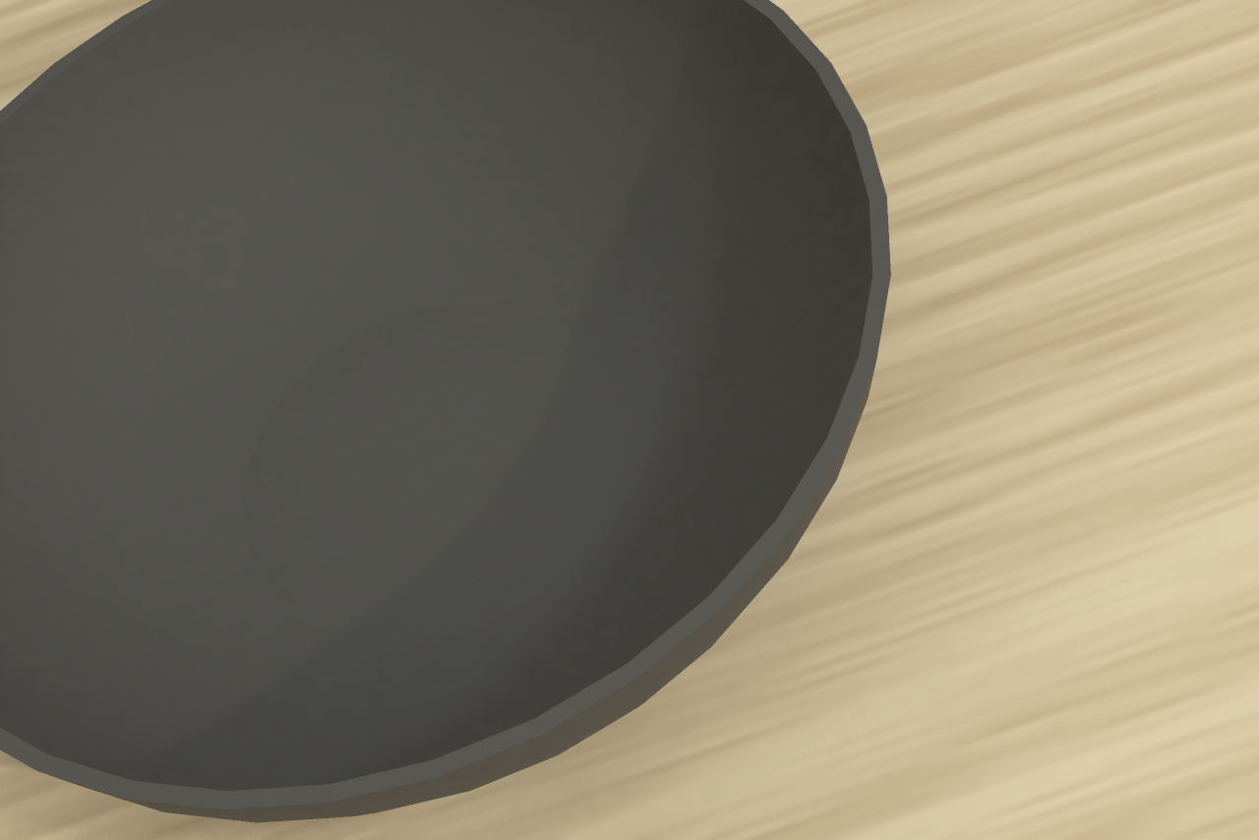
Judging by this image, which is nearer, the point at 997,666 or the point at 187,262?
the point at 997,666

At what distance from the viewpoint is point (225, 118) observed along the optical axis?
0.44m

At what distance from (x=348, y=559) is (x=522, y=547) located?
0.113ft

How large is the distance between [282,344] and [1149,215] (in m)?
0.18

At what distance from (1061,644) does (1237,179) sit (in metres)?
0.11

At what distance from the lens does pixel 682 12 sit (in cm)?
40.7

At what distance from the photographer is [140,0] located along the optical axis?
51.7cm

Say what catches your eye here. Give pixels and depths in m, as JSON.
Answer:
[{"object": "bowl", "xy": [409, 382], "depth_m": 0.427}]

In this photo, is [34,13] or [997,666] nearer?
[997,666]

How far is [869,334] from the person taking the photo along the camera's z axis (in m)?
0.34

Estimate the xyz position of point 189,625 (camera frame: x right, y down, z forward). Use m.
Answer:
(-0.083, 0.039, 0.401)

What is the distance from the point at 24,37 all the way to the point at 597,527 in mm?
217

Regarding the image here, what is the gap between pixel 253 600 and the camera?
0.41m

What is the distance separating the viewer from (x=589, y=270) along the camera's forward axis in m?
0.43

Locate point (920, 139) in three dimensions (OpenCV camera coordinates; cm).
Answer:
(6.0, -5.8, 43.9)

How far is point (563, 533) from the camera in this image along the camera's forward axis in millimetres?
399

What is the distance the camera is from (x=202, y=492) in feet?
1.38
